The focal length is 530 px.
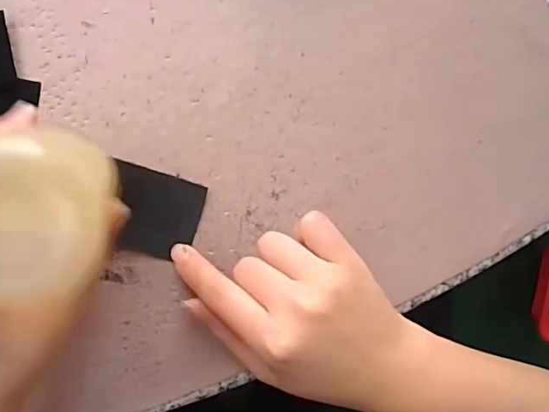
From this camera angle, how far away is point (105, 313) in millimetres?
304

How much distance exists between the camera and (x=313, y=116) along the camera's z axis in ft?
1.043

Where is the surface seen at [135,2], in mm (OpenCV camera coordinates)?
(-85, -127, 304)

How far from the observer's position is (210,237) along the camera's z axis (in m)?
0.313

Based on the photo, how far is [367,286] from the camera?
0.925 feet

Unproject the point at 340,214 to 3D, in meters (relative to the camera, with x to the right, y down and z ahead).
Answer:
(0.041, 0.006, 0.322)

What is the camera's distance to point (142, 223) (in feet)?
0.992

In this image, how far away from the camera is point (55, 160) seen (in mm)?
174

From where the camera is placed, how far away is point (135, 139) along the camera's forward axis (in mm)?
306

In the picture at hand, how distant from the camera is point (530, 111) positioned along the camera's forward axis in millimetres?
336

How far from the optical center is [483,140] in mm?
332
